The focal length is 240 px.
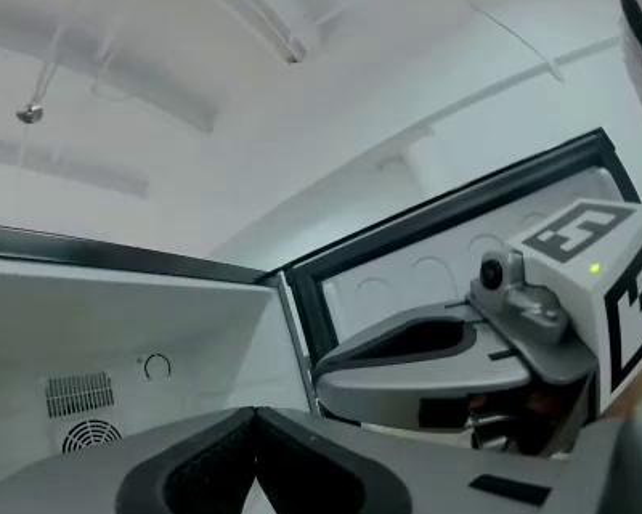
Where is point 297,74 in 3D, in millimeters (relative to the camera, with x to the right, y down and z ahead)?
(-160, -2162, 2605)

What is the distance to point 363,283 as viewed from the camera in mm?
271

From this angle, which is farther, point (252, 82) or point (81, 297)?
point (252, 82)

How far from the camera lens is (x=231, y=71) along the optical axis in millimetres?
2473

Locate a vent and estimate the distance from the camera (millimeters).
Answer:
[79, 399], 159 millimeters

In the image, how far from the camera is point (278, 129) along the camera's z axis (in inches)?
104.72

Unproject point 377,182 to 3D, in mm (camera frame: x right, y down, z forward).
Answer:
(763, -980, 3270)

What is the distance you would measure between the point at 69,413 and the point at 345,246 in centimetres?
38.0

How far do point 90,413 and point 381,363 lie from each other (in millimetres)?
324

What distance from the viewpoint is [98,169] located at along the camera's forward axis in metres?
2.497

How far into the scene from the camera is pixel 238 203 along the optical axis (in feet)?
9.241

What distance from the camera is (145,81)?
1993 mm

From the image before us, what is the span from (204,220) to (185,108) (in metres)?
1.498

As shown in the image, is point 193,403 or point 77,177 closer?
point 193,403

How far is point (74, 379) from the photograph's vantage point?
0.536 feet

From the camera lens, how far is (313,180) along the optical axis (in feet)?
8.177

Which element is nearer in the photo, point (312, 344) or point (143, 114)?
point (312, 344)

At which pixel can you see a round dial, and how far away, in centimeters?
(158,367), 27.8 centimeters

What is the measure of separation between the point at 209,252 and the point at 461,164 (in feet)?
9.583
